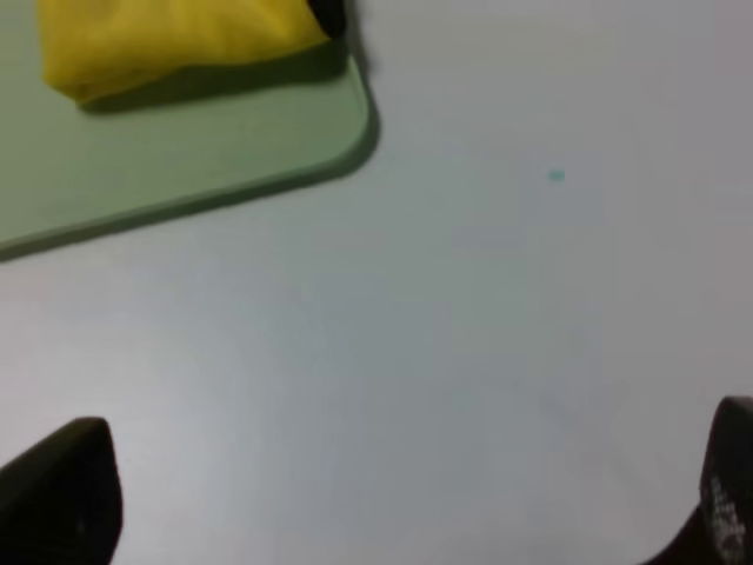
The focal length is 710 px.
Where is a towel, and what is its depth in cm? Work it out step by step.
Pixel: (106, 47)
Edge pixels: (41, 51), (295, 51)
Size in pixels = 295 - 41 = 254 px
Actual size ~ 12.9 cm
Depth = focal length * actual size / size in pixels = 710 * 12.9 / 254 = 36.1 cm
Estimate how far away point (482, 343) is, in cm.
34.2
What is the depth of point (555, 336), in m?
0.342
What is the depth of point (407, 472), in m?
0.322
